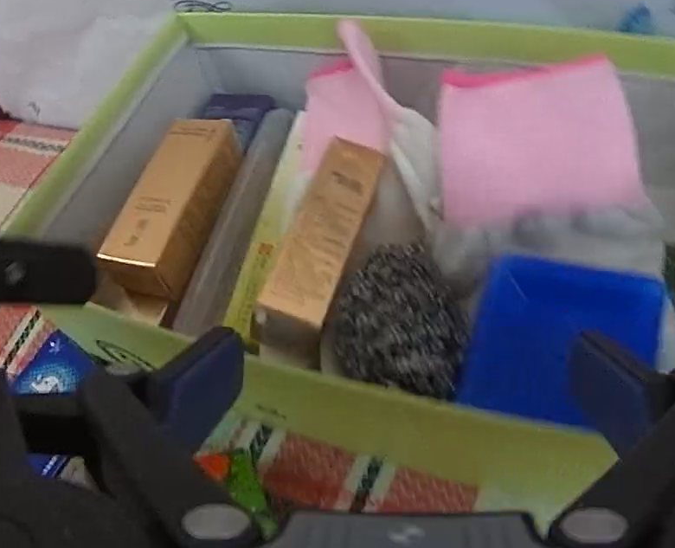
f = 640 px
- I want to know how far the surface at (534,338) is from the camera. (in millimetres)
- The depth is 177 millimetres.
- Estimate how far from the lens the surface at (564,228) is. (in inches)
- I'd say 8.4 inches.
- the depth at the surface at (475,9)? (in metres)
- Roughly 0.242 metres.
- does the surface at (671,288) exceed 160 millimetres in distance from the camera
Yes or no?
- Yes.
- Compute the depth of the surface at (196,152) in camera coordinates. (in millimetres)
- It's 273 millimetres away.
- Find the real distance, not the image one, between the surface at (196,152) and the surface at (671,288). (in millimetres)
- About 207 millimetres apart.
